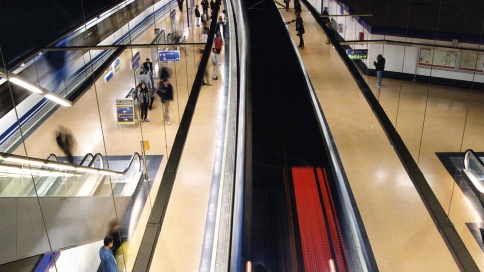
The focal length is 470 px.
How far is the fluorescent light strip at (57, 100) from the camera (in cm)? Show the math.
Endpoints: (45, 93), (71, 106)
Real span ~ 26.8 cm
Span in pixels = sqrt((71 - 45)**2 + (106 - 93)**2) = 29 px
Depth = focal length * real span / span in pixels = 470 * 26.8 / 29 = 434.3 cm
